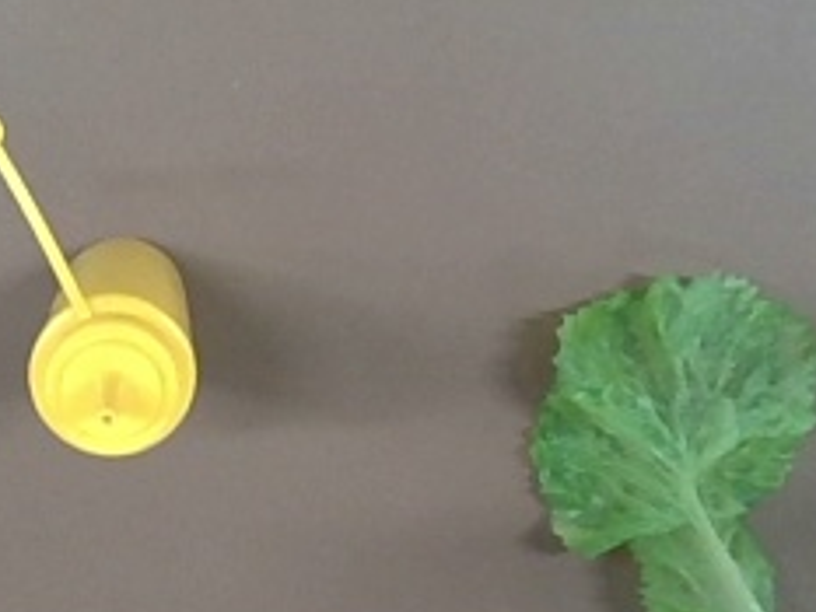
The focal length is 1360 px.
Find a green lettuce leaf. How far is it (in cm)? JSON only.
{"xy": [688, 389], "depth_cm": 52.0}
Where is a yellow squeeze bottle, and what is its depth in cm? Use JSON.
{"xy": [110, 368], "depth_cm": 37.5}
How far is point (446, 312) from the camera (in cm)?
53.1
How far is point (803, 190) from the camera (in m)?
0.524
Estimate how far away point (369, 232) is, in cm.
52.3
